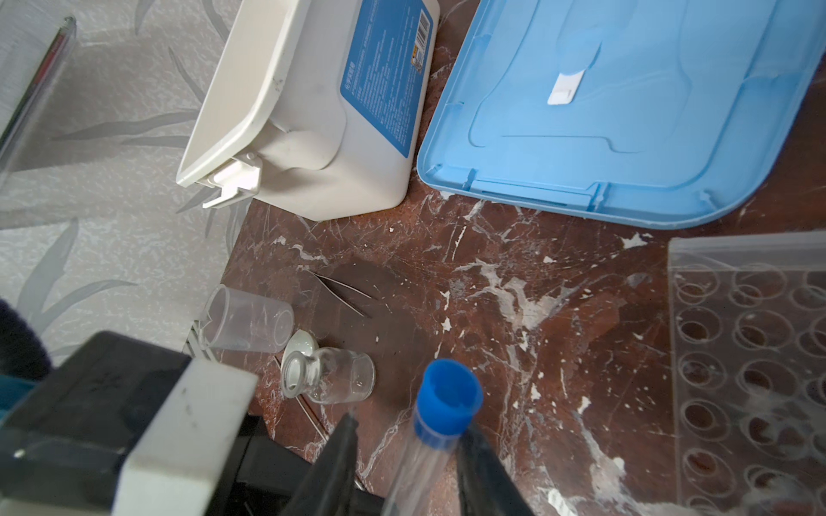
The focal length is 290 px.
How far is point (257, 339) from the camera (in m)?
0.374
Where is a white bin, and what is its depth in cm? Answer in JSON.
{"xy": [302, 138], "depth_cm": 22.5}
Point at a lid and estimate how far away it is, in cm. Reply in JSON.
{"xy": [617, 112], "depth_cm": 20.6}
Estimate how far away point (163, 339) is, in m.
0.661
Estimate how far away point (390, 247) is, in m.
0.327
